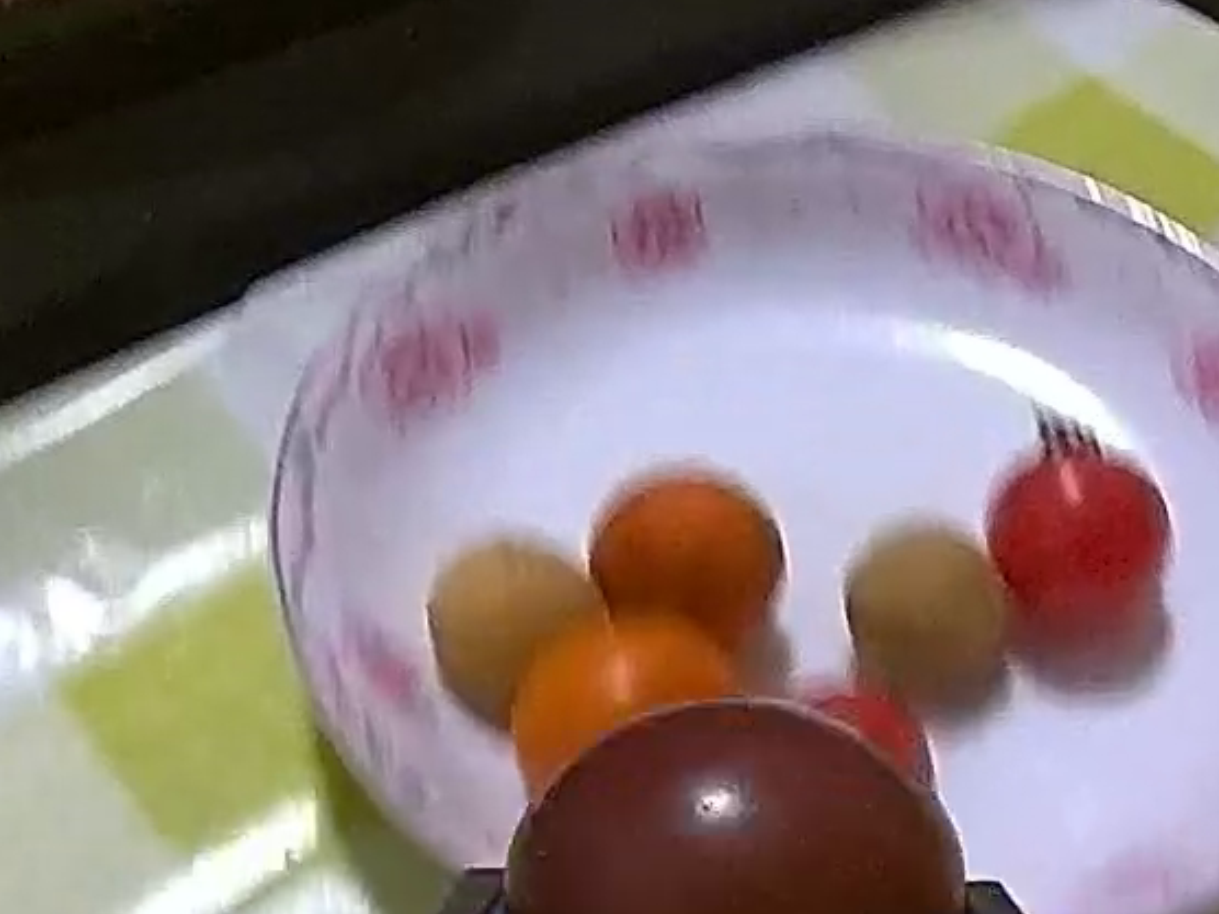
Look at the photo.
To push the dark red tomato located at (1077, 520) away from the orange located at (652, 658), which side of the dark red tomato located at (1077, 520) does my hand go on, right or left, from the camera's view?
left
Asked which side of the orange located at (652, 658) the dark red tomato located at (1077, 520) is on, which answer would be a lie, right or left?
left
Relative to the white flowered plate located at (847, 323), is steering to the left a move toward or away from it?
away from
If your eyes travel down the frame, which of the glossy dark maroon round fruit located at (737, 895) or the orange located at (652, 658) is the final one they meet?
the glossy dark maroon round fruit
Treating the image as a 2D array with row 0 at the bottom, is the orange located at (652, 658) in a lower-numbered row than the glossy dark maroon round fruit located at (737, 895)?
no
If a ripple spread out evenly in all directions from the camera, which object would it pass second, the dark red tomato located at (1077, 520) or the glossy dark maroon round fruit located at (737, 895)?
the dark red tomato
